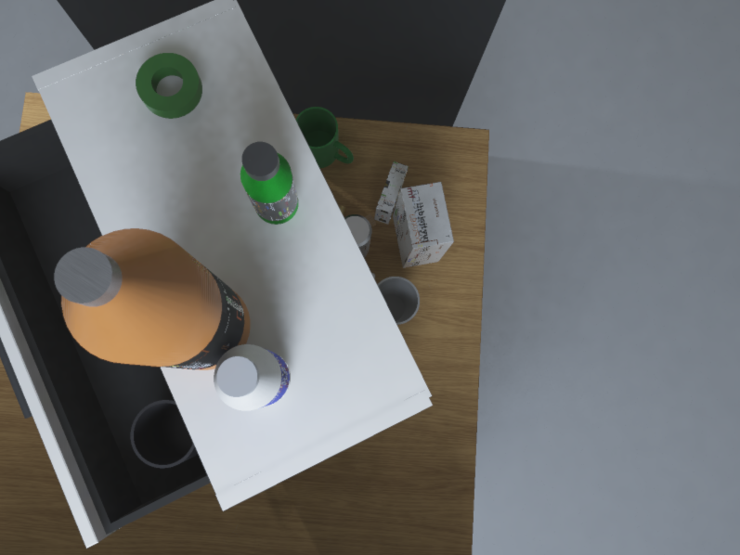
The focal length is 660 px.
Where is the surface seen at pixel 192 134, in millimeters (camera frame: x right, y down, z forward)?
(-184, -149, 684)

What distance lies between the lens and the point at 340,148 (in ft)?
3.57

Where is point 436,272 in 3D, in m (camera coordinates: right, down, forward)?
(0.117, -0.009, 1.150)

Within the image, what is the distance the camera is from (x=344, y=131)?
1.18 metres

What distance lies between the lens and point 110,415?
0.78 m

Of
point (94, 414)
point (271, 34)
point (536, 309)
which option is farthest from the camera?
point (536, 309)

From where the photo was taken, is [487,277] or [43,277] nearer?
[43,277]

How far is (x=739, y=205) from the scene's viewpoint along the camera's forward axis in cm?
201.3

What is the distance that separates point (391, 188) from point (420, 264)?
148 mm

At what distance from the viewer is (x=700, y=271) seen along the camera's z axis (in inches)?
77.75

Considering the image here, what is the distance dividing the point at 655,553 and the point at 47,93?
1.89m

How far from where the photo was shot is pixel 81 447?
676mm

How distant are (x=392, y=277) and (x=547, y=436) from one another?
3.519ft

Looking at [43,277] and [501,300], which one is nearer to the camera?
[43,277]

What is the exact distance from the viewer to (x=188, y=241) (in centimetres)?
66.6

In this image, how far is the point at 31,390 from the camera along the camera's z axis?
65.5 cm

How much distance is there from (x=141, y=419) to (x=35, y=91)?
1.66m

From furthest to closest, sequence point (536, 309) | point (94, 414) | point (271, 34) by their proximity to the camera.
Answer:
point (536, 309)
point (271, 34)
point (94, 414)

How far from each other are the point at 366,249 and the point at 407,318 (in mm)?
134

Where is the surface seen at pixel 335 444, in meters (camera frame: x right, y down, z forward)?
(-0.033, 0.162, 0.639)

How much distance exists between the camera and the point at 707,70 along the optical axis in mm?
2080

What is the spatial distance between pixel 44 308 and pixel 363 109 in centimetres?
111.3

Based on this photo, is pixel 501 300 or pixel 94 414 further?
pixel 501 300
